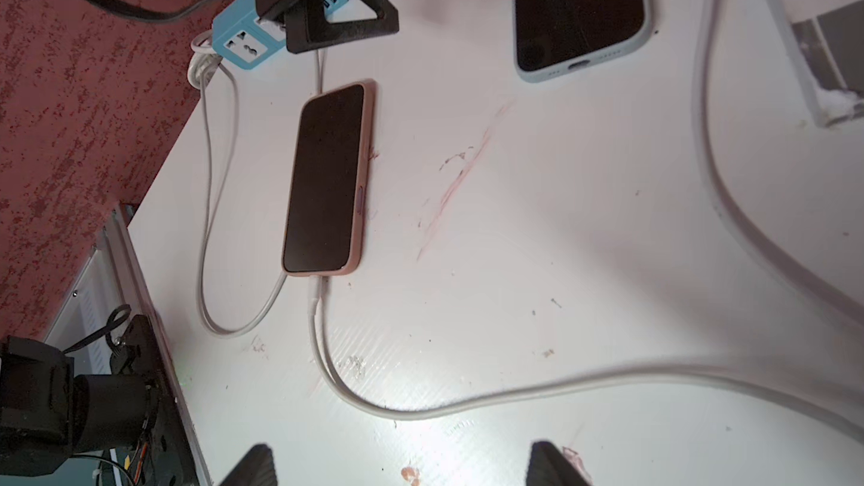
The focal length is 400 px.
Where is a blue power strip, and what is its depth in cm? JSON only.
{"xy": [249, 39], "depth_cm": 42.3}
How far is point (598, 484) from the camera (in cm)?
18.7
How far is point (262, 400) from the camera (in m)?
0.326
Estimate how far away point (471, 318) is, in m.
0.241
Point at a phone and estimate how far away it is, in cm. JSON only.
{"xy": [333, 149], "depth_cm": 32.9}
